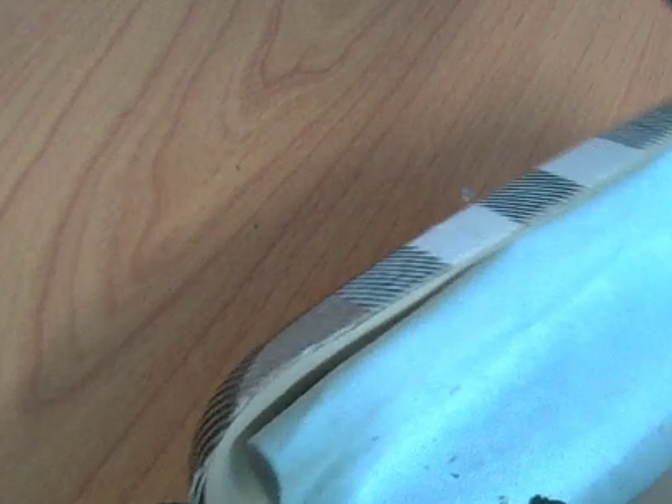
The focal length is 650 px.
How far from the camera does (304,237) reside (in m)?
0.16

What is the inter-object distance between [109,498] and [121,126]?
0.297ft

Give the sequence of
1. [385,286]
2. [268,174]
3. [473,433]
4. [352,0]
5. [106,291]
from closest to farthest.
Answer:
[385,286], [473,433], [106,291], [268,174], [352,0]

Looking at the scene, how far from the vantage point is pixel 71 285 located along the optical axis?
0.15 m

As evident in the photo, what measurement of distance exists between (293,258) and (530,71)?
0.10 m

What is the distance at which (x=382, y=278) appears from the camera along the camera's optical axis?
0.10 meters

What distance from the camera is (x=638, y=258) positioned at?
0.451 ft

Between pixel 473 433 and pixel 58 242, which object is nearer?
pixel 473 433

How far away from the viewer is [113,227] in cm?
15.5

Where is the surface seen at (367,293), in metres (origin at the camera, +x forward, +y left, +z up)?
(0.104, -0.005, -0.007)

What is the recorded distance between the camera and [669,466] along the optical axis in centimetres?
13.8

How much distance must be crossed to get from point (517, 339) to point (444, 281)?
0.03 metres

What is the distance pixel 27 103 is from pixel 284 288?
8.0 centimetres

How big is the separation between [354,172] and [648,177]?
7.4 cm

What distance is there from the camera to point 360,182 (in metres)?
0.17

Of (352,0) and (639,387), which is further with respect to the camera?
(352,0)

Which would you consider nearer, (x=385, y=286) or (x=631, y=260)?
(x=385, y=286)

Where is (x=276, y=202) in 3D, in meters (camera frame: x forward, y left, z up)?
(0.166, 0.015, 0.012)

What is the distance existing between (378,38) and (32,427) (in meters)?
0.14

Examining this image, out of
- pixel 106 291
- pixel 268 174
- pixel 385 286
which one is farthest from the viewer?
pixel 268 174

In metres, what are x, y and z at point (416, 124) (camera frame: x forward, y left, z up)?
(0.185, -0.023, 0.036)

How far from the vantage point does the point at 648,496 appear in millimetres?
134

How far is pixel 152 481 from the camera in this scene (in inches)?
5.19
